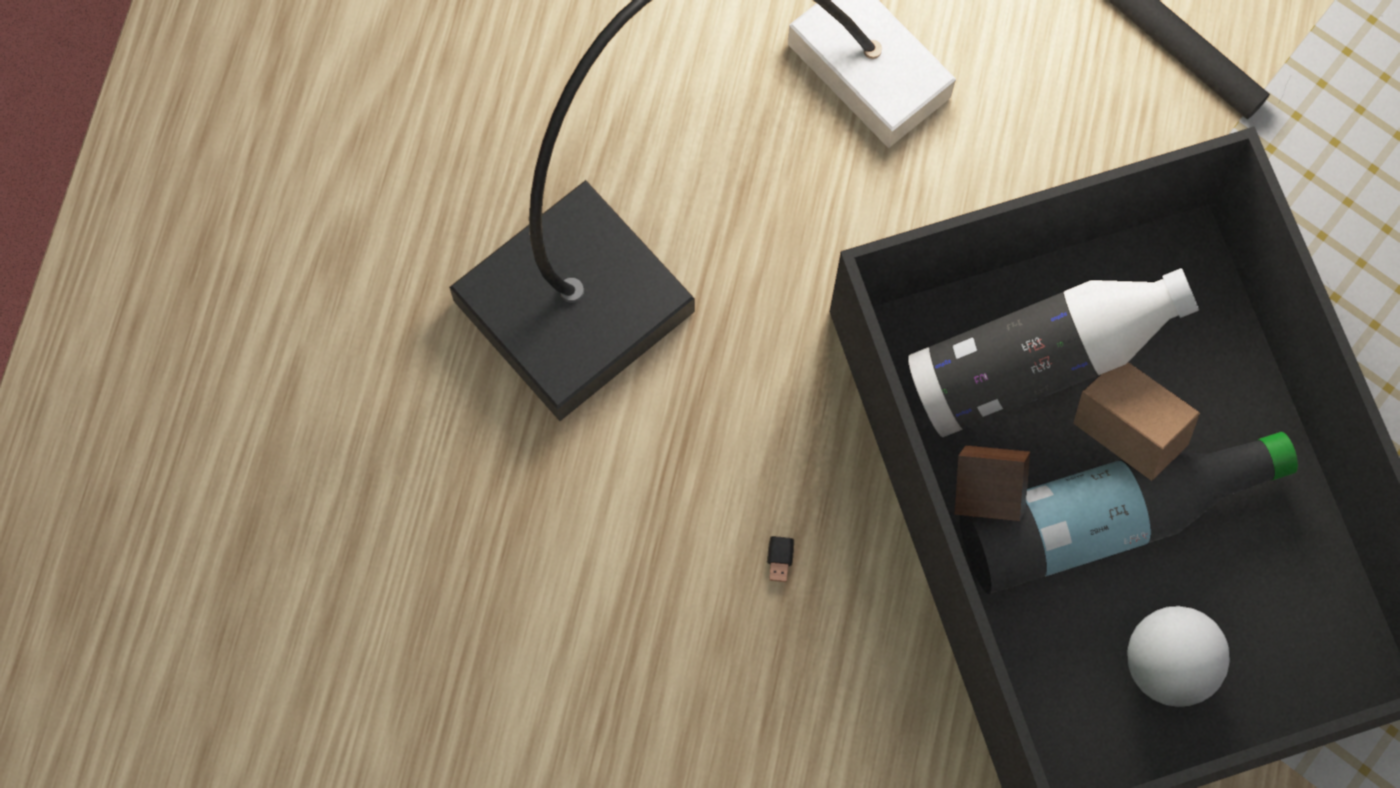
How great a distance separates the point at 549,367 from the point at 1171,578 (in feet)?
1.50

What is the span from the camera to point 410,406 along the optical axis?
152.0 centimetres

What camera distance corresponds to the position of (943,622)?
1.47 metres

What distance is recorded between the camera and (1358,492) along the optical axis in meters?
1.45

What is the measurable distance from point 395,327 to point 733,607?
318 millimetres

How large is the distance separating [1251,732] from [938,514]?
280 mm

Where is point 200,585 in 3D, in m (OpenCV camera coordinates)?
(-0.347, 0.133, 1.480)

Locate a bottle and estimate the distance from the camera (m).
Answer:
(1114,511), 1.435 m

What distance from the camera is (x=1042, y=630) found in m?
1.47

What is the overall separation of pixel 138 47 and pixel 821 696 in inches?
27.74

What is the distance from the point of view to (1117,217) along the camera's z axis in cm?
152.8

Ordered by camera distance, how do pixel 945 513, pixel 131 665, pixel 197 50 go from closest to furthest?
pixel 945 513 < pixel 131 665 < pixel 197 50

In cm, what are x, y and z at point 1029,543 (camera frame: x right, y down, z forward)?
(22.1, 10.0, 142.9)

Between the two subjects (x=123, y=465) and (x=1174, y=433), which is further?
(x=123, y=465)

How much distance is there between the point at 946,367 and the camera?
1.44 metres

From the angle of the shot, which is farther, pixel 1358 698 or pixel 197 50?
pixel 197 50

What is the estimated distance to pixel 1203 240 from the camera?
1.56 meters

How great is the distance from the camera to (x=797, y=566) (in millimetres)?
1486
